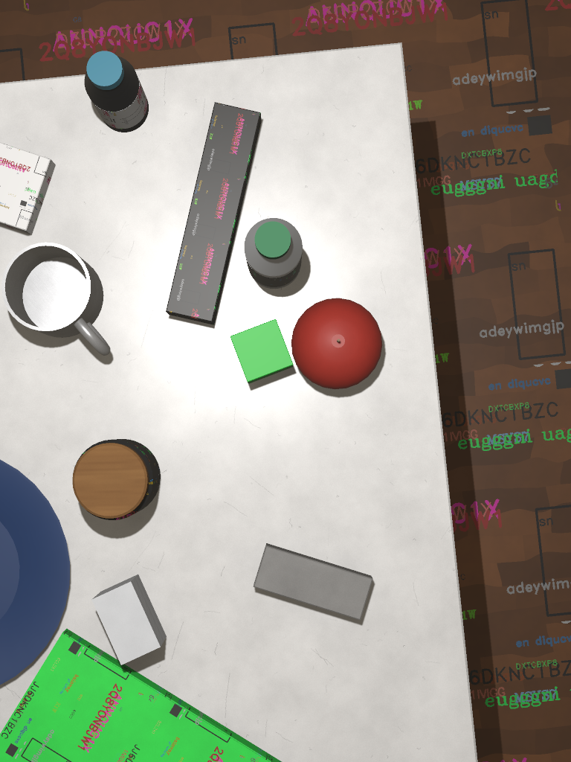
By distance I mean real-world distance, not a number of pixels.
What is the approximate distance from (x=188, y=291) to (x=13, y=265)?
0.158m

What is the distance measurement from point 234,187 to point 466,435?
81.3 cm

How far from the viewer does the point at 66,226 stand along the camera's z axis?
1242 mm

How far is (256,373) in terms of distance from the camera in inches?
46.93

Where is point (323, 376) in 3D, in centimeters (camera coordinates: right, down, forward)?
(3.4, -0.4, 117.4)

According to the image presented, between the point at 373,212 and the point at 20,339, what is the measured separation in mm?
352

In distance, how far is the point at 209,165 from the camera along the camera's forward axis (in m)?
1.207

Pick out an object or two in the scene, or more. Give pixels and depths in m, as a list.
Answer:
- box (214, 213): 1.205 m
- mug (54, 293): 1.235 m

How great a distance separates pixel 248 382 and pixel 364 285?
0.144 metres

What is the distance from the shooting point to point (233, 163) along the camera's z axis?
3.960 feet

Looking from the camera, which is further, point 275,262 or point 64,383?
point 64,383

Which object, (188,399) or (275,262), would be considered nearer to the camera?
(275,262)

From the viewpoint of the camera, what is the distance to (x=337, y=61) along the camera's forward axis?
124.7 cm

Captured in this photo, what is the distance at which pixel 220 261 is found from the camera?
3.949 feet

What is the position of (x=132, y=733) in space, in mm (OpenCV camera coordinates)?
(-139, 320, 1201)

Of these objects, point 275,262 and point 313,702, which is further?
point 313,702

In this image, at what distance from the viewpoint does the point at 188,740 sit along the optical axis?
3.940 feet

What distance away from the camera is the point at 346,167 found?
1.244 meters
